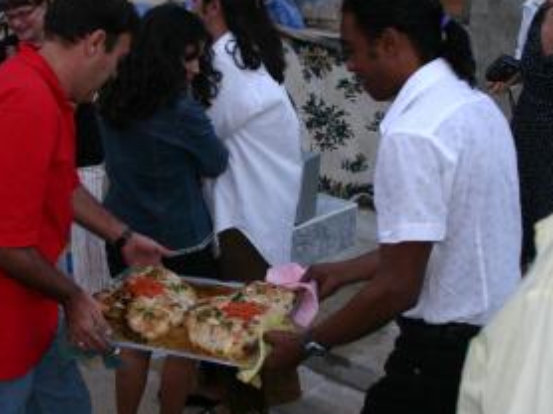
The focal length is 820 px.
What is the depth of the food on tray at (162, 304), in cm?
253.3
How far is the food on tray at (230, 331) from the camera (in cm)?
234.6
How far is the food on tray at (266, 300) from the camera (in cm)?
244.9
